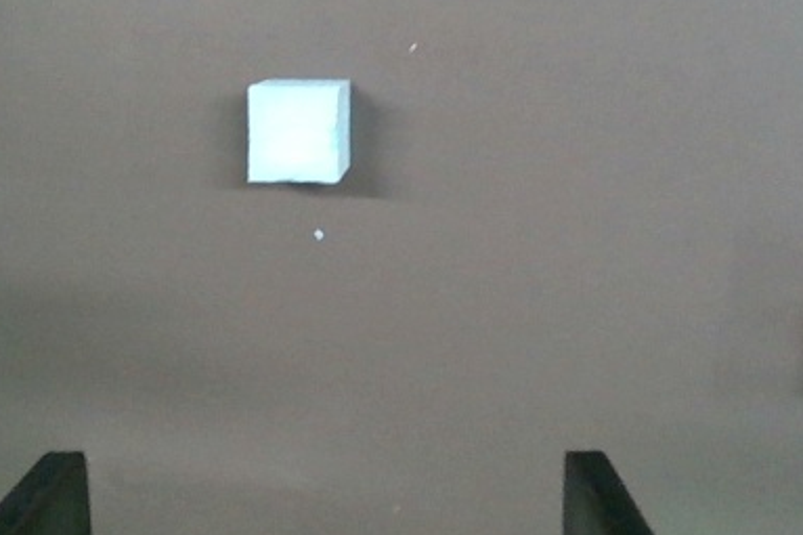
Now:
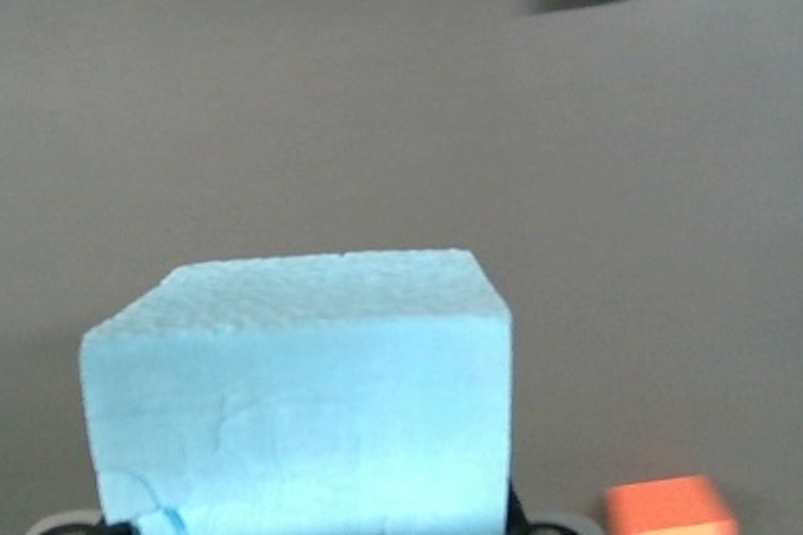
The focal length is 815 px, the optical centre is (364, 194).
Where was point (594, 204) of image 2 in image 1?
out of view
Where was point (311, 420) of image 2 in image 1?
out of view
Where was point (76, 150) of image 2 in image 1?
out of view
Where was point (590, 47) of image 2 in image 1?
out of view
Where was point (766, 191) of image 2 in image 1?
out of view
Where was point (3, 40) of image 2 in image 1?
out of view
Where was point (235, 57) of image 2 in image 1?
out of view
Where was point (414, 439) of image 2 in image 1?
out of view
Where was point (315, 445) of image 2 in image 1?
out of view
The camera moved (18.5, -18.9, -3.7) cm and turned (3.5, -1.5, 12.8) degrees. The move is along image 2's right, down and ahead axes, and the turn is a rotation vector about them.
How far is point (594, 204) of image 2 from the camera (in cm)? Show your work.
In image 1: out of view, so can't triangulate
Estimated depth ≈ 55.5 cm
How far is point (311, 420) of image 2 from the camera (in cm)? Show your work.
In image 1: out of view, so can't triangulate
Estimated depth ≈ 11.4 cm
